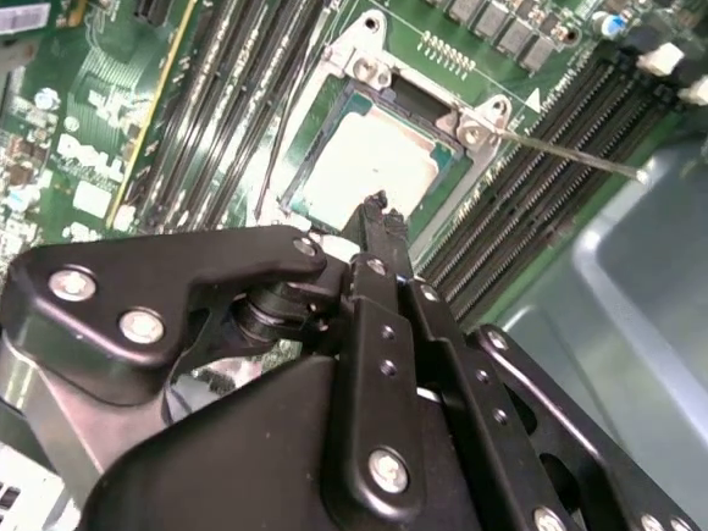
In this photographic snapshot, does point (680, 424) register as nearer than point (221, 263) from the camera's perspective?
No

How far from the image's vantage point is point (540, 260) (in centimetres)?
21.4

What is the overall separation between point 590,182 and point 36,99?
21.6 centimetres

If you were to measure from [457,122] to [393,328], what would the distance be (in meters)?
0.111

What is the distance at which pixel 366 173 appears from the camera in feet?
0.609

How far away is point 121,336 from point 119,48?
14.5cm

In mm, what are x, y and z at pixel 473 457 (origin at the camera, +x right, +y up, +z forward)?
(19, -31, 79)

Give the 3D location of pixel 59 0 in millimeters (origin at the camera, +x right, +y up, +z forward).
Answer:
(-88, 79, 140)

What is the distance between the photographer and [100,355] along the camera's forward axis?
0.205 ft

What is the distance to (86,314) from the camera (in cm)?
6.5

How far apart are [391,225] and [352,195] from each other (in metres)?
0.037

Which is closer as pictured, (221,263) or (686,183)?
(221,263)

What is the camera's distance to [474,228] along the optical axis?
205 mm

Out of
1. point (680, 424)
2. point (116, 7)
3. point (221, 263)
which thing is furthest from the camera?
point (116, 7)

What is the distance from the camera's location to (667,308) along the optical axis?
6.36 inches

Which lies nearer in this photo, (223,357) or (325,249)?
(223,357)

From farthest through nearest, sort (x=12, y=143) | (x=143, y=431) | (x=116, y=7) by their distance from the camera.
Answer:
(x=12, y=143) > (x=116, y=7) > (x=143, y=431)

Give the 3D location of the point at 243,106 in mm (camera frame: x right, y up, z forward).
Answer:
(-41, 59, 177)

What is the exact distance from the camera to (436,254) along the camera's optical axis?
21.2 cm

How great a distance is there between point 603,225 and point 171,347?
7.44 inches

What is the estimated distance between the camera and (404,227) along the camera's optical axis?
16.1 cm

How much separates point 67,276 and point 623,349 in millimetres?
167

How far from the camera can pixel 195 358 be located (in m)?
0.099
